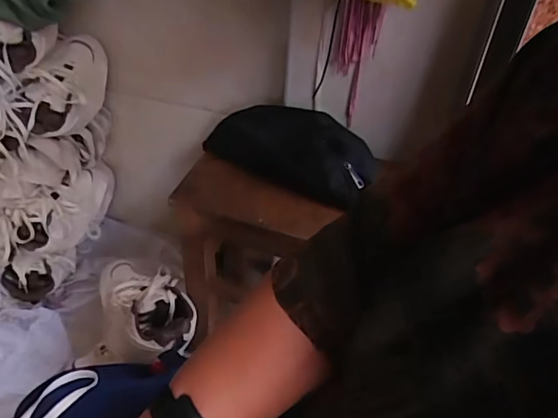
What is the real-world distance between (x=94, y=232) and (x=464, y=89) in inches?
29.34

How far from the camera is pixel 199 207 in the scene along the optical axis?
673 mm

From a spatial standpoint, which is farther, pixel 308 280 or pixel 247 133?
pixel 247 133

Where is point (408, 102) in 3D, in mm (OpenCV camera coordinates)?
(196, -162, 718)

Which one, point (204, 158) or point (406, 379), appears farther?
point (204, 158)

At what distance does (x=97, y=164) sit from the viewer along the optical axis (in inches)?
38.05

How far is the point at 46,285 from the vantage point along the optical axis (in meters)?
0.949

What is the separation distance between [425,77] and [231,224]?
35.6 cm

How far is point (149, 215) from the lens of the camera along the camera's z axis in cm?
122.4

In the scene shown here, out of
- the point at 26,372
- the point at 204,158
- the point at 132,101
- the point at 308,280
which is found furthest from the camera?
the point at 132,101

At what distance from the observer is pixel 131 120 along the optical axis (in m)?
1.021

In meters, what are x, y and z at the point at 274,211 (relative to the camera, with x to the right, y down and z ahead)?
(-0.006, 0.004, 0.653)

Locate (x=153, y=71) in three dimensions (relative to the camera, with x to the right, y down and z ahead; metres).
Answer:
(-0.271, -0.298, 1.018)

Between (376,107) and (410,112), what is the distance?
5.2 centimetres

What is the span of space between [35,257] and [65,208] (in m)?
0.114

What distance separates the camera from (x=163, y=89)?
99.8 centimetres

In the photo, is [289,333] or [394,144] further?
[394,144]

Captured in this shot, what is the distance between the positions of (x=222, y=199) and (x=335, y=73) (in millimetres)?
257

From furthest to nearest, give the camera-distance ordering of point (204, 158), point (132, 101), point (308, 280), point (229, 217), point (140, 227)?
point (140, 227) > point (132, 101) > point (204, 158) > point (229, 217) > point (308, 280)

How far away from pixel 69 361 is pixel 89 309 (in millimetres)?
125

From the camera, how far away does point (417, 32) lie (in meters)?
0.653

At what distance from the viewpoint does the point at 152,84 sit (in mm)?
985

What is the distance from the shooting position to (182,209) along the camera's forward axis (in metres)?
0.677
